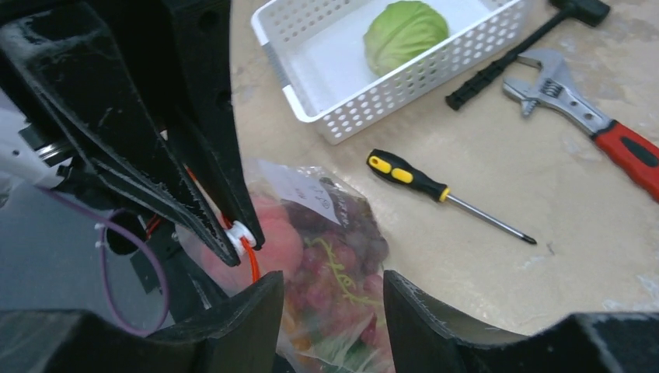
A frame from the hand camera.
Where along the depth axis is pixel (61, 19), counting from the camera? About 8.1 centimetres.
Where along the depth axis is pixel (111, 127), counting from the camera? About 10.4 centimetres.
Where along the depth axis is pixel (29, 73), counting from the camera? About 8.0 centimetres.
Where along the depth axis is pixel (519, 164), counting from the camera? About 37.0 centimetres.
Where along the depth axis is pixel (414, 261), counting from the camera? About 37.2 centimetres.
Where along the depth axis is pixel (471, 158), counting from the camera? About 38.9 centimetres.
